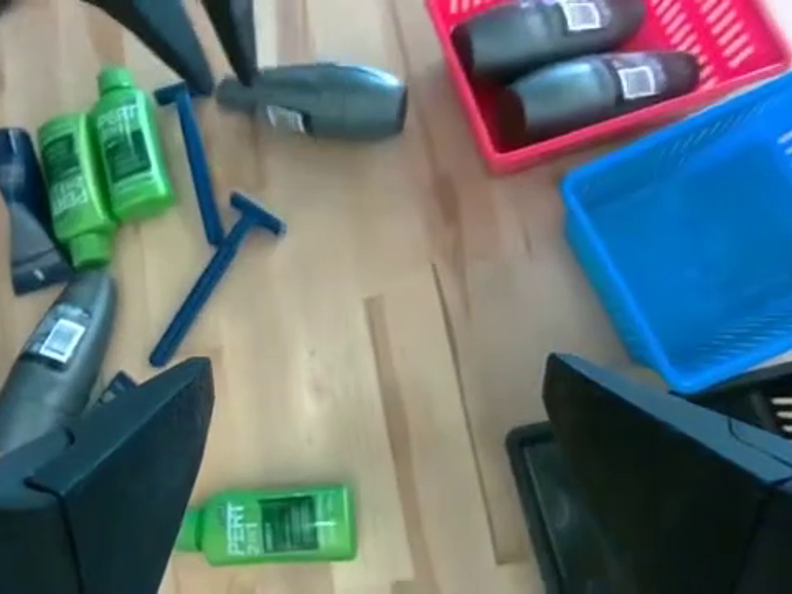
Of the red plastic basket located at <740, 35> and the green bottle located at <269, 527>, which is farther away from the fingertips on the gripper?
red plastic basket

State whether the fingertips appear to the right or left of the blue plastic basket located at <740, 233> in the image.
left

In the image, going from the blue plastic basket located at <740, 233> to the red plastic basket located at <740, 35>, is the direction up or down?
up

